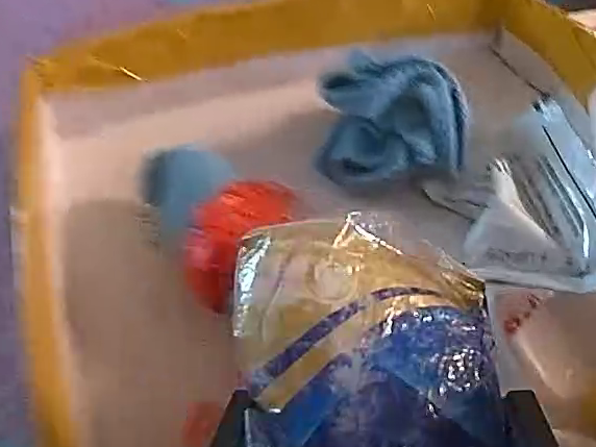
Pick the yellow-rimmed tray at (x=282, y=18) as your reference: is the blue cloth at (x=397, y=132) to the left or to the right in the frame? right
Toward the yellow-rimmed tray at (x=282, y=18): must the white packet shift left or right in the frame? left
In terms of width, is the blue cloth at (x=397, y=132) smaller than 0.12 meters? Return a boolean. True
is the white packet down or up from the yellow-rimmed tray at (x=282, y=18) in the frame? down
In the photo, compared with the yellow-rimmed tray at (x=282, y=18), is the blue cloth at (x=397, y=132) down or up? down
